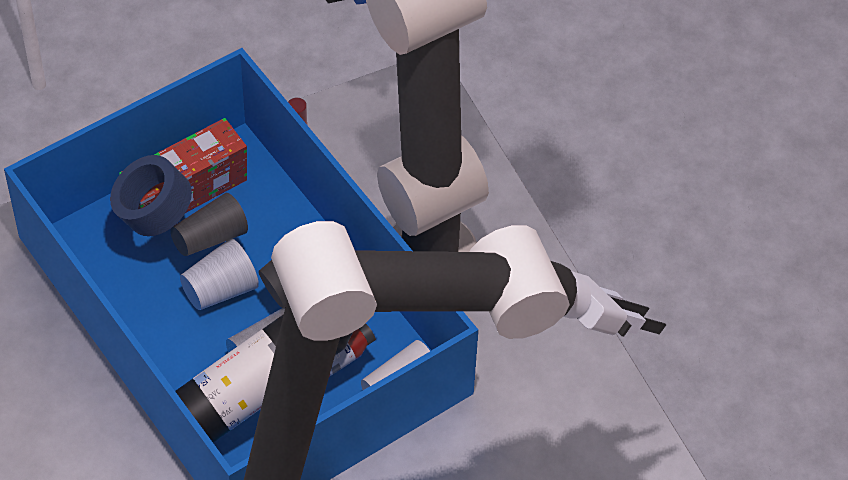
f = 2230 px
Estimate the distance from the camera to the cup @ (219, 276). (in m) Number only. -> 3.19
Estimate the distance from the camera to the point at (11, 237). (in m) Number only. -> 3.31
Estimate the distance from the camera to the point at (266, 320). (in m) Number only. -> 3.15
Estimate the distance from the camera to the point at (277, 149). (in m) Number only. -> 3.36
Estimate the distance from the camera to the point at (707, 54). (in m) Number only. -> 4.69
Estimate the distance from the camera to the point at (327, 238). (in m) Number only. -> 2.44
